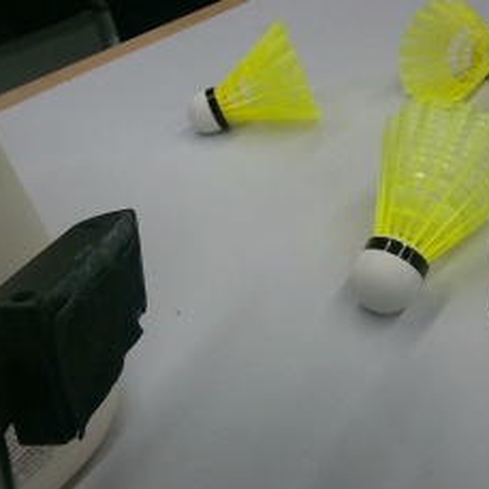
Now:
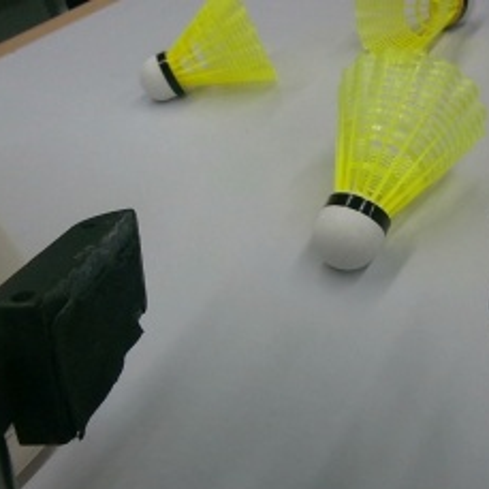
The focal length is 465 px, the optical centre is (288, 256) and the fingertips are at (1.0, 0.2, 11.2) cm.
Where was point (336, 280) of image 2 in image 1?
[371, 323]
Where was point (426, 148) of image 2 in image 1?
[467, 198]
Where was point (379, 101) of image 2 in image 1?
[423, 149]
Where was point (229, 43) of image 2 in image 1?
[276, 83]
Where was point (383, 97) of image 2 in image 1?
[427, 146]
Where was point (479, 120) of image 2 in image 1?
out of view
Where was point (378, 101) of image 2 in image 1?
[422, 149]
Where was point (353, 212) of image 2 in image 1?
[392, 257]
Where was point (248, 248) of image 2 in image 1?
[284, 285]
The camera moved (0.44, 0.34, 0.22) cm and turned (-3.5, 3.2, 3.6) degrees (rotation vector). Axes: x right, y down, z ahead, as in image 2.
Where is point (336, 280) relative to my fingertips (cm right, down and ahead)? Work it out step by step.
Match in image 1: (371, 323)
Lens distortion: small
With the camera's turn undone = (371, 323) rotated by (3.5, -3.2, -3.6) degrees = (347, 289)
Parallax in x = 347 - 336 = 11 px
Pixels from centre = 347 - 288 = 59 px
Depth = (focal length * move right - pixels from centre * move ahead) / parallax = (465 * 0.44 - 59 * 0.22) / 11 = (204.6 - 12.98) / 11 = 191.62 / 11 = 17.4 cm
Right of the camera = (x - centre x) * depth / focal length = (336 - 288) * 17.4 / 465 = 1.8 cm
Down from the camera = (y - centre y) * depth / focal length = (280 - 256) * 17.4 / 465 = 0.9 cm
From the fingertips = (right, down, depth) - fingertips = (1.8, 0.9, 17.4) - (1.0, 0.2, 11.2) = (0.8, 0.7, 6.2) cm
Between the fingers? no
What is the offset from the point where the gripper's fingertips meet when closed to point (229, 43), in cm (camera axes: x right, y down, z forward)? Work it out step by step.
Match in image 1: (276, 83)
Lens distortion: small
With the camera's turn undone = (276, 83) rotated by (3.5, -3.2, -3.6) degrees = (237, 51)
Parallax in x = 237 - 229 = 8 px, too small to triangulate
Estimated depth: about 28.1 cm
Right of the camera = (x - centre x) * depth / focal length = (229 - 288) * 28.1 / 465 = -3.6 cm
Down from the camera = (y - centre y) * depth / focal length = (43 - 256) * 28.1 / 465 = -12.9 cm
From the fingertips = (right, down, depth) - fingertips = (-3.6, -12.9, 28.1) - (1.0, 0.2, 11.2) = (-4.6, -13.1, 16.9) cm
Between the fingers? no
